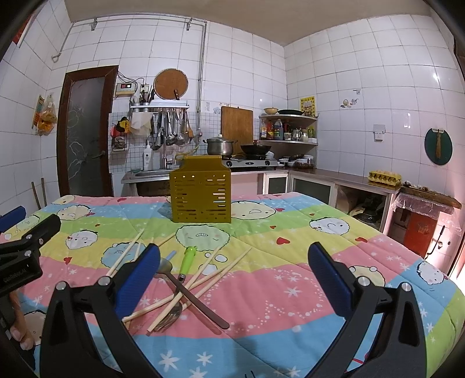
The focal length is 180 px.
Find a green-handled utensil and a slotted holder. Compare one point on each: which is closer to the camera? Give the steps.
Green-handled utensil: pixel (187, 260), depth ≈ 27.0 cm
Slotted holder: pixel (200, 198), depth ≈ 42.9 cm
Comparison: 27.0 < 42.9
Closer: green-handled utensil
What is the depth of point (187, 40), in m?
1.46
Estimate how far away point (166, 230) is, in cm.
37.9
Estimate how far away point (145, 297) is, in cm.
17.9
